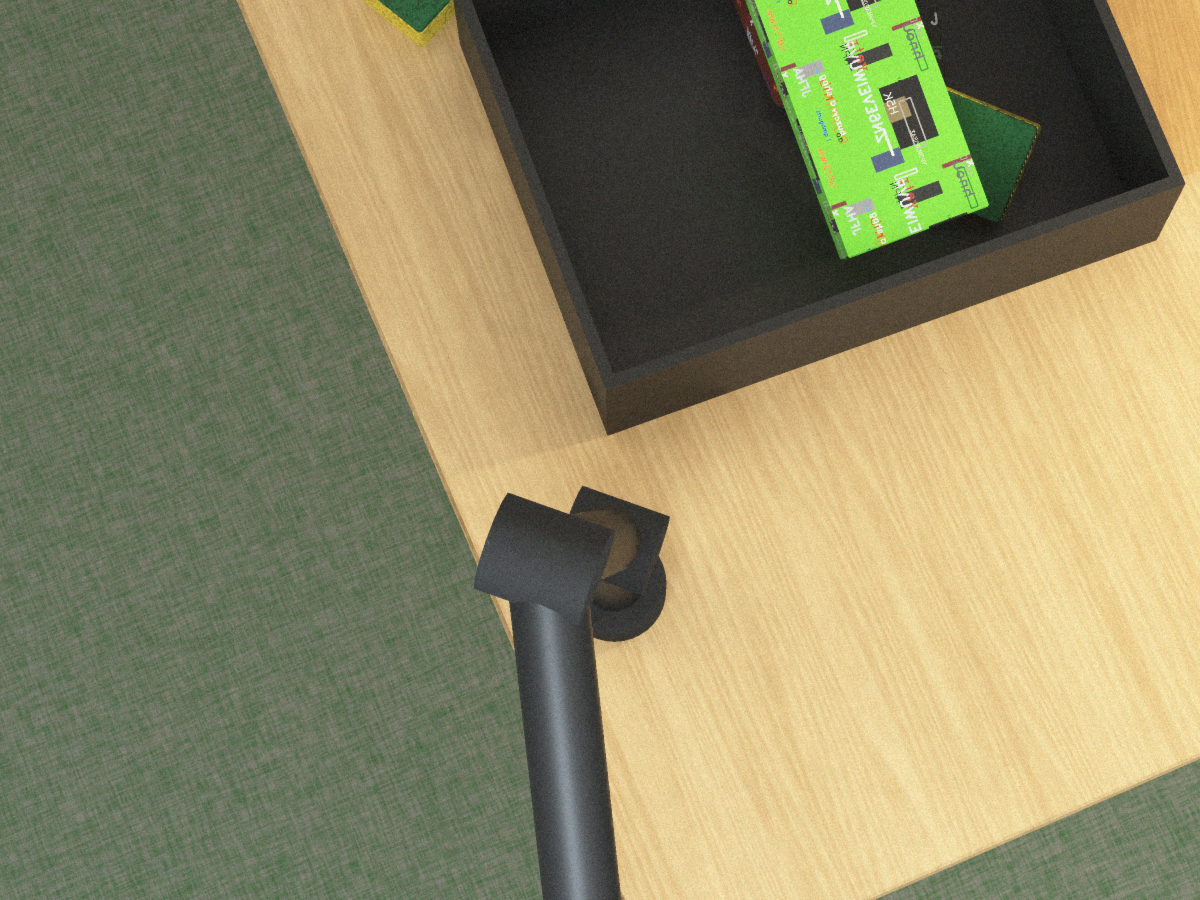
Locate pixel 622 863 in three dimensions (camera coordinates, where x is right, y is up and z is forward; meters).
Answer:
(0.015, -0.270, 2.091)

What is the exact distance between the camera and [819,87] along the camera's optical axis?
6.837ft

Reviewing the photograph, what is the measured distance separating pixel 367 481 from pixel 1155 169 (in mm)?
928

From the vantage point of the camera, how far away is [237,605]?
2.777m

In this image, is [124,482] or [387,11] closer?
[387,11]

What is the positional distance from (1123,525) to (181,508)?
3.190ft

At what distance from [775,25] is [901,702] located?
45.2 cm

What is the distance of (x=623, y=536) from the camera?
1.845 m

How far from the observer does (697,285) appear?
218.2cm

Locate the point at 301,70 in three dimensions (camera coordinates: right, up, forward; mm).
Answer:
(-208, 264, 2227)

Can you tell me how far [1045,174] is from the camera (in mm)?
2198

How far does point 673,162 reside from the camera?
2204 mm

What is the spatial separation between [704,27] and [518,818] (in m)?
0.802

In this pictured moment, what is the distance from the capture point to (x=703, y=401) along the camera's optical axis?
216.4cm

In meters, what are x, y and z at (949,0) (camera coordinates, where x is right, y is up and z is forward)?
(0.244, 0.313, 2.230)

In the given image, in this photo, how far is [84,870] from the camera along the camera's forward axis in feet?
8.935

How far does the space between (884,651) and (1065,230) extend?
0.991 ft

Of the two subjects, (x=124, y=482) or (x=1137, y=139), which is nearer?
(x=1137, y=139)

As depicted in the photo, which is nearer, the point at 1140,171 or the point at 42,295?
the point at 1140,171

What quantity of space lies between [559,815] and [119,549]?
123.0cm

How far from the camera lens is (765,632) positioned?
2.127 metres
